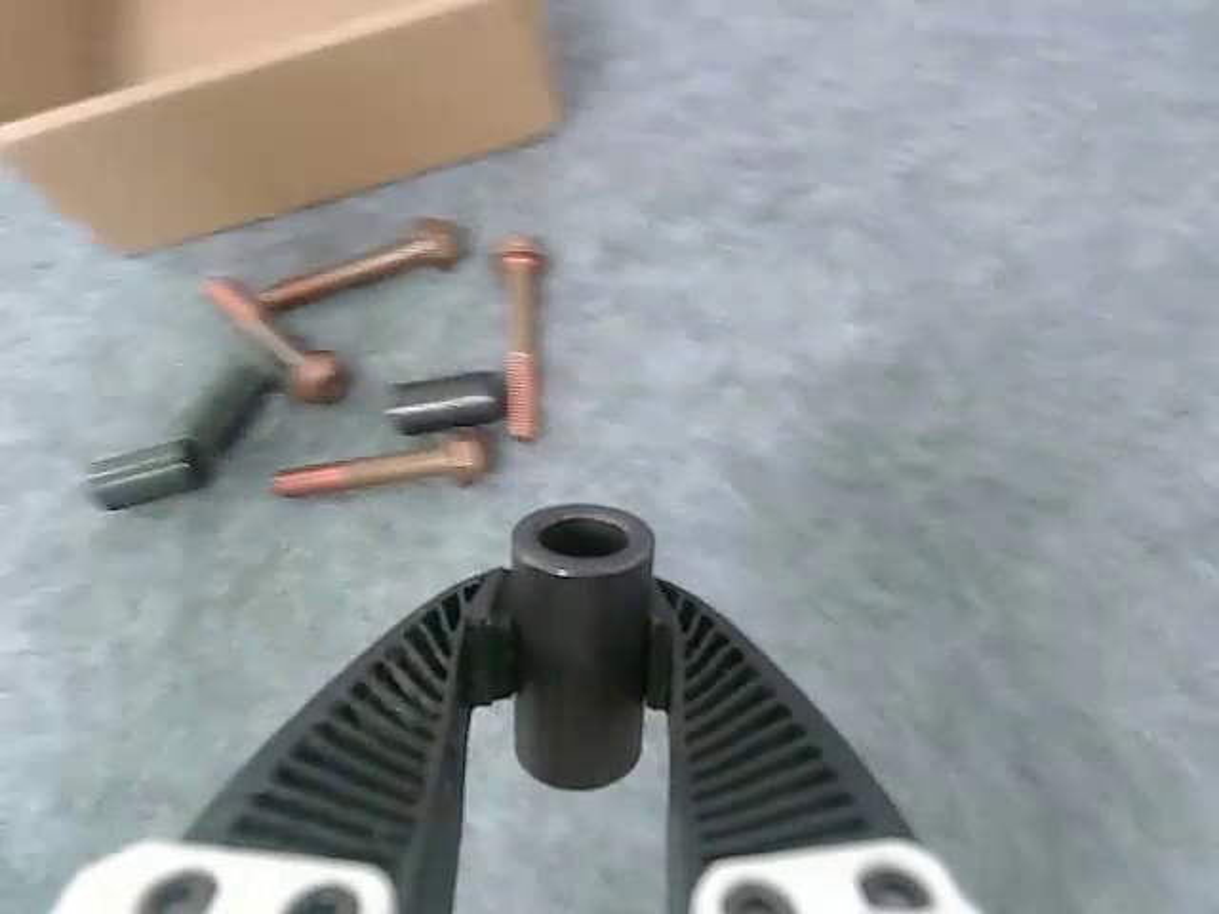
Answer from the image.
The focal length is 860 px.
the black sleeve size along longest axis: 4.3 centimetres
the black sleeve width across: 1.9 centimetres
